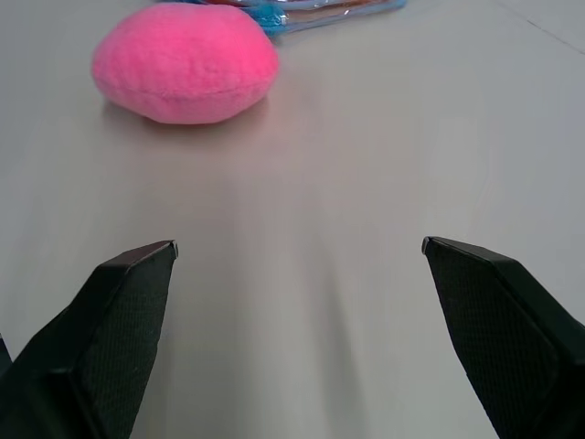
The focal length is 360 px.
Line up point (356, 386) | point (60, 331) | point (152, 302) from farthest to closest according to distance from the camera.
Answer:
point (356, 386)
point (152, 302)
point (60, 331)

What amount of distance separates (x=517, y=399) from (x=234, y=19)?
19.3cm

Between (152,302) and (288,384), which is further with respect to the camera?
(288,384)

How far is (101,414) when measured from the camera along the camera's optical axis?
0.192 feet

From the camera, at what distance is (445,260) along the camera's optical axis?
0.303 feet

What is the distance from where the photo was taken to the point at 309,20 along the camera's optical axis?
0.27 meters

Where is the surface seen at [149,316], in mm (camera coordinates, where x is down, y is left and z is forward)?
(22, 31, 81)

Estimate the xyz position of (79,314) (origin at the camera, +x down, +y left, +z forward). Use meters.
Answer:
(0.016, 0.036, 0.061)

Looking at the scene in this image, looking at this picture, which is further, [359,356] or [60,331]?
[359,356]

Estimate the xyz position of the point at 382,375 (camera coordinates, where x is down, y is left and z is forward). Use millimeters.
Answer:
(67, -41, 153)

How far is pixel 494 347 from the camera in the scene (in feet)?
0.23

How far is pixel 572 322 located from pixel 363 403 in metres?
0.11

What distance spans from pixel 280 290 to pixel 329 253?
0.03 m

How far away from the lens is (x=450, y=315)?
89 mm

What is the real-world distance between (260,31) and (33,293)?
174 mm

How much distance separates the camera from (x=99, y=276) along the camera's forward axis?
7.0cm

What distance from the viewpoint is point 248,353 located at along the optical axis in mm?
161

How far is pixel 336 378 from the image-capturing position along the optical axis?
0.15 metres

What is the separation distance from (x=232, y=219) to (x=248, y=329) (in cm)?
6.0

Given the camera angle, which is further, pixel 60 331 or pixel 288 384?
pixel 288 384

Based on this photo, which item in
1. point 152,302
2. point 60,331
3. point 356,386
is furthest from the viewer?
point 356,386

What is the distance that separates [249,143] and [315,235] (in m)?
0.07

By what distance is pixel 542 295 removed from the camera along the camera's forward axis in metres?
0.07
